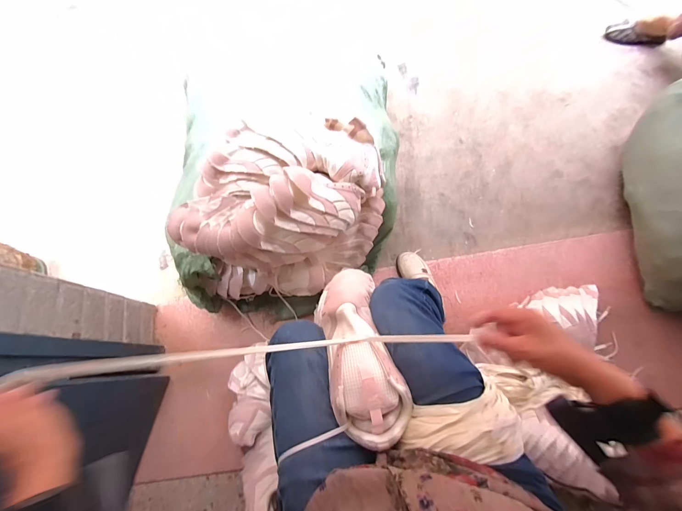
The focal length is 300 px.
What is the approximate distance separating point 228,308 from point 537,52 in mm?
1812

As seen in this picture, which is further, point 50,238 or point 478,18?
point 478,18

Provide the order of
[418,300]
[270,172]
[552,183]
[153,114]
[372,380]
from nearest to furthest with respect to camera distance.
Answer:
[372,380], [418,300], [270,172], [552,183], [153,114]

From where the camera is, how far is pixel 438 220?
105.4 centimetres

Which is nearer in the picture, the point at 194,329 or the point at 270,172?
the point at 270,172

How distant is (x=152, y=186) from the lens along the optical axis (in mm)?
1508

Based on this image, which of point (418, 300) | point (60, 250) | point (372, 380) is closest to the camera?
point (372, 380)

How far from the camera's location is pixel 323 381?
454 millimetres

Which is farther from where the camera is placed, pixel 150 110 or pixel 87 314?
pixel 150 110

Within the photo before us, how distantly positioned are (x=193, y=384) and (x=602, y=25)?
221.2 cm

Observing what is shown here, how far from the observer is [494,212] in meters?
1.057

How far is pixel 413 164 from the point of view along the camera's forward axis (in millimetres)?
1156

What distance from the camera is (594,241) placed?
3.139 ft

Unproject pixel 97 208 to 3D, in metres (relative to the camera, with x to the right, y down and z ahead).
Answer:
(-1.119, -0.216, 1.388)

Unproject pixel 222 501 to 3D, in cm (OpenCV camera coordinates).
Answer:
(-31.2, 64.6, 79.5)

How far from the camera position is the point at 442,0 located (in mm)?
1800

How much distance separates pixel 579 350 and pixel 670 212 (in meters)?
0.834

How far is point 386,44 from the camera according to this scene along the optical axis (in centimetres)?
149.2

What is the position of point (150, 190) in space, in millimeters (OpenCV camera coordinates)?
(-945, -322, 1500)

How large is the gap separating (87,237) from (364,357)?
1450 mm

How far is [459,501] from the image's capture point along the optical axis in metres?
0.274

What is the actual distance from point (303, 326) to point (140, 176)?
144.1 centimetres

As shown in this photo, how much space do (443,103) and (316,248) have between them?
0.989 meters
